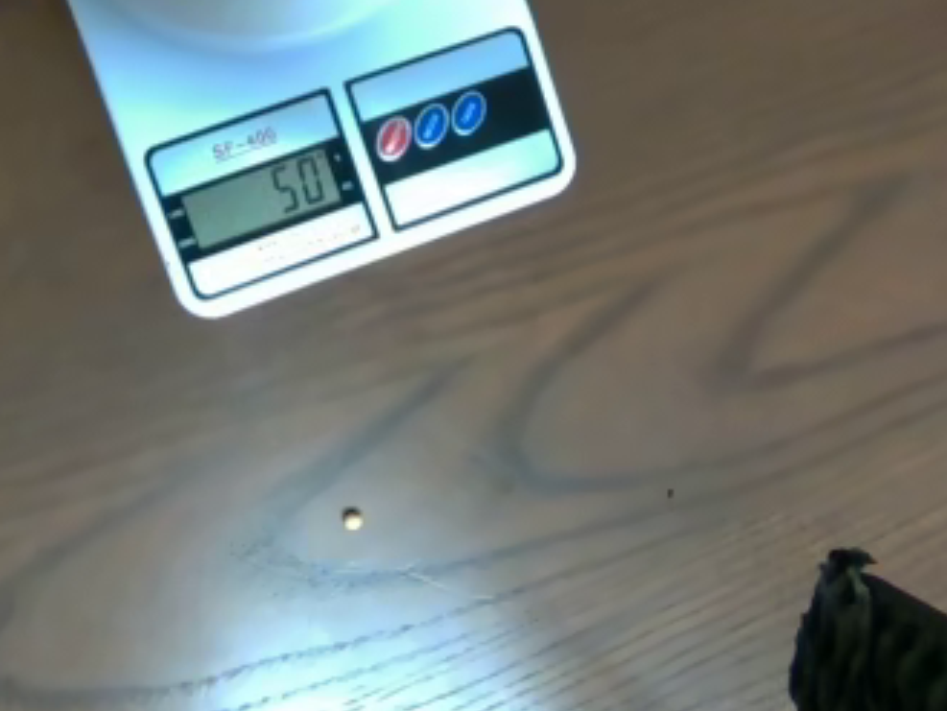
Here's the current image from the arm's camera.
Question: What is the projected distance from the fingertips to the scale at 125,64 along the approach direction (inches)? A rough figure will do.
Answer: 10 in

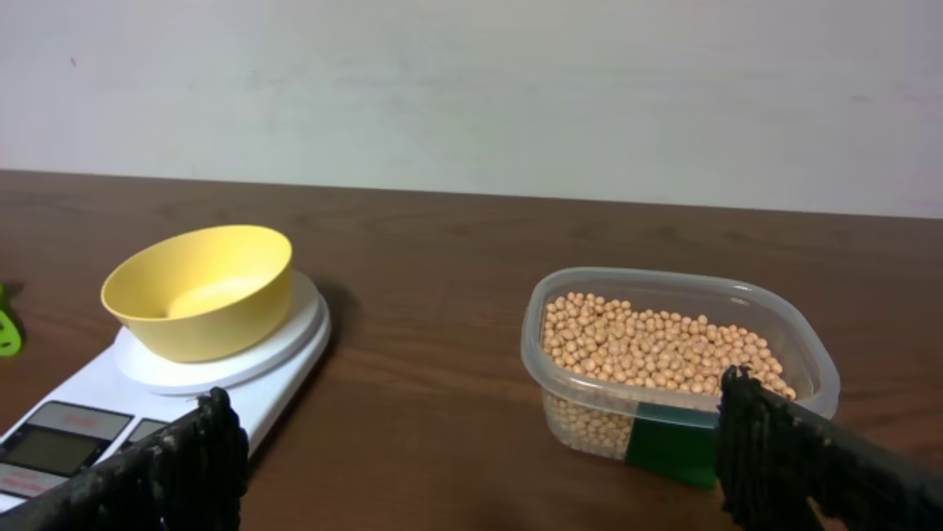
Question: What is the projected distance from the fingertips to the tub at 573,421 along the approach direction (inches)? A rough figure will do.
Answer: 5 in

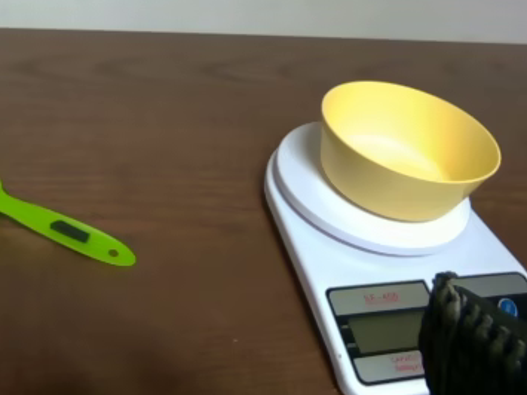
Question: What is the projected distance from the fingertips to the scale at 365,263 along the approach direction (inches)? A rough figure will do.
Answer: 6 in

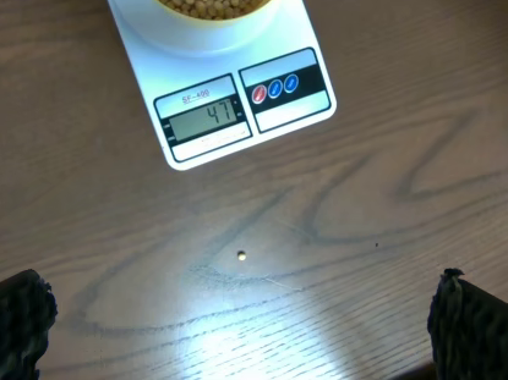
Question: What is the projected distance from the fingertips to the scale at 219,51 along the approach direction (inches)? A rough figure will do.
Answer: 10 in

